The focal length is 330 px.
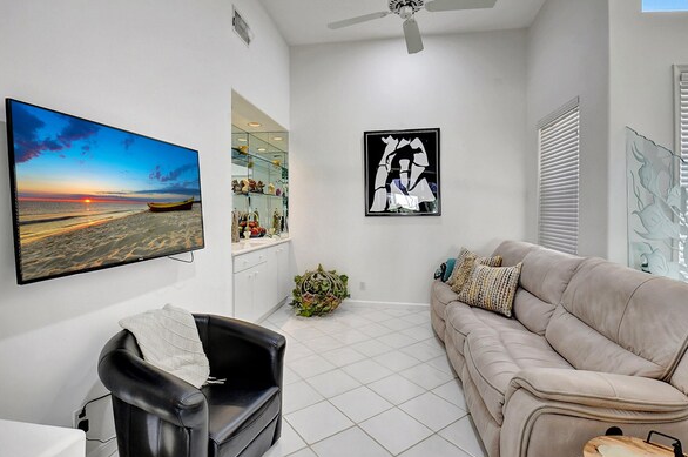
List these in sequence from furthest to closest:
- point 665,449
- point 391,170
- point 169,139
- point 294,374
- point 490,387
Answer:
point 391,170, point 294,374, point 169,139, point 490,387, point 665,449

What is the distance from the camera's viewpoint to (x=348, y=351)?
10.5 feet

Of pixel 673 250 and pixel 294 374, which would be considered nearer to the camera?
pixel 673 250

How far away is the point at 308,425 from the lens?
2.11 meters

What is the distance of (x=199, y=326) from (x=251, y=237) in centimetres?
236

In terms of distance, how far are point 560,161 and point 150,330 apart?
12.7ft

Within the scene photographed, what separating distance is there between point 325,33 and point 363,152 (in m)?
1.64

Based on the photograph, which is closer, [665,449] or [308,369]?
[665,449]

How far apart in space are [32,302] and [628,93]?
12.5 feet

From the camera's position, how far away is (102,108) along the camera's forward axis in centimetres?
175

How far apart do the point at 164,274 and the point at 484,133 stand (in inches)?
157

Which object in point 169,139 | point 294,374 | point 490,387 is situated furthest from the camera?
point 294,374

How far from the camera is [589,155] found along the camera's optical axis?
2.68 meters

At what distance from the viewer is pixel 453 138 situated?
432cm

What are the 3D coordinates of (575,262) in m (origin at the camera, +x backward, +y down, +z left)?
(-2.35, 0.25, -1.70)

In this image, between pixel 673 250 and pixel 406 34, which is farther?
pixel 406 34

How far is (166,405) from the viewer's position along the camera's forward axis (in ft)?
4.13

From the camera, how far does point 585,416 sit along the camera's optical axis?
4.08ft

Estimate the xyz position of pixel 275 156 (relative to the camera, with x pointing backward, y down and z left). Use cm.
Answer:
(-485, -107, 102)

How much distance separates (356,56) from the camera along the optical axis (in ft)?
14.7

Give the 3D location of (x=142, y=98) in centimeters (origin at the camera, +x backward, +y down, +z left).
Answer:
(-202, -81, 124)

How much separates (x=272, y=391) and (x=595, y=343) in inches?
70.8

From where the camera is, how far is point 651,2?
232 centimetres
